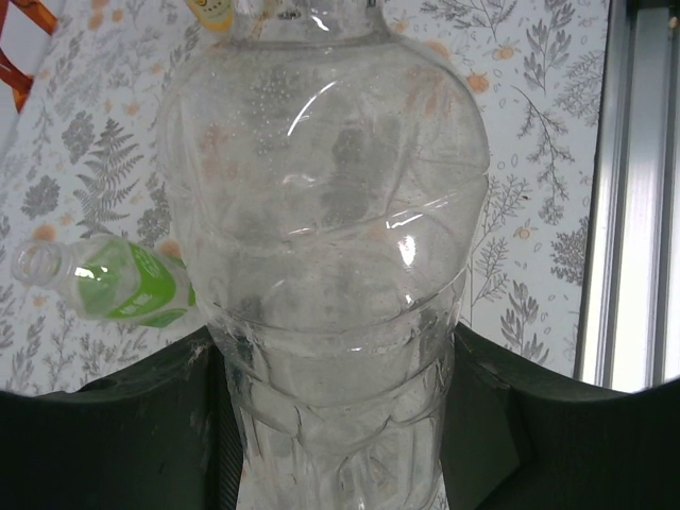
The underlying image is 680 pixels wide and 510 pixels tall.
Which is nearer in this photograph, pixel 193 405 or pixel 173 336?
pixel 193 405

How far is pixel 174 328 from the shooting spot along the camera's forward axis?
407mm

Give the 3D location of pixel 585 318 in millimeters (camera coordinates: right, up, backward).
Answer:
(182, -45, -301)

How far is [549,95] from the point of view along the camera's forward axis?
35.0 centimetres

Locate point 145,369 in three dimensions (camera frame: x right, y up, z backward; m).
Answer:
(-0.042, -0.025, -0.090)

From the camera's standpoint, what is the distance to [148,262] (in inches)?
13.12

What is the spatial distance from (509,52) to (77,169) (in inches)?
19.82

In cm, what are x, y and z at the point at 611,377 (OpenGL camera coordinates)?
(19.2, -8.5, -28.7)

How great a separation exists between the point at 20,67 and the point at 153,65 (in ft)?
0.843

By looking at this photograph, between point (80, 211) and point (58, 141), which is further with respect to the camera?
point (58, 141)

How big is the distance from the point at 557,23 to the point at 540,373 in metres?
0.394

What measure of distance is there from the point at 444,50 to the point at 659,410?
41.6cm

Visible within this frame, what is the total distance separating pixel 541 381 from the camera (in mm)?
76

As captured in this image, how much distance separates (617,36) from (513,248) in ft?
0.663

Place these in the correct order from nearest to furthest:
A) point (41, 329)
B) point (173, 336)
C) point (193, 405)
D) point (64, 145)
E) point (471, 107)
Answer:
point (193, 405)
point (471, 107)
point (173, 336)
point (41, 329)
point (64, 145)

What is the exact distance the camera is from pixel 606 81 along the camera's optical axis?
0.339 metres

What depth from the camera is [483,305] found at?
325mm

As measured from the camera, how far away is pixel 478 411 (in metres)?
0.087

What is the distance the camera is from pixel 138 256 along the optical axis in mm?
327

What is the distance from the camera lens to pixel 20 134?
1.854 feet

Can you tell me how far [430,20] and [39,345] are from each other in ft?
1.770

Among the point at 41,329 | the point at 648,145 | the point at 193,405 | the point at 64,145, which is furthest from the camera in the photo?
the point at 64,145

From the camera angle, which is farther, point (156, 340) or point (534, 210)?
point (156, 340)
